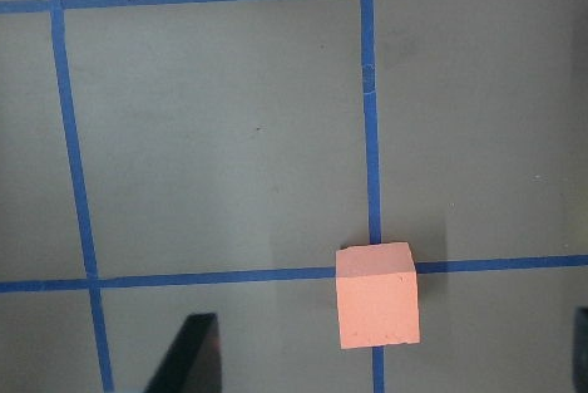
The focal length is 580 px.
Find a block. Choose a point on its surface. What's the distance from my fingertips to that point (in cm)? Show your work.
Where the fingertips would meet: pixel (392, 323), depth ≈ 16.0 cm
Block: pixel (376, 276), depth ≈ 43.2 cm
Ahead = object depth - fingertip depth = 43.2 - 16.0 = 27.2 cm
Right of the fingertips ≈ 0.8 cm
Down from the fingertips ≈ 6.4 cm
Distance = sqrt(ahead^2 + right^2 + down^2) = sqrt(27.2^2 + 0.8^2 + 6.4^2) = 28.0 cm
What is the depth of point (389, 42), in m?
0.46
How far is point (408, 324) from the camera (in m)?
0.44
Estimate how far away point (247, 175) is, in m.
0.48
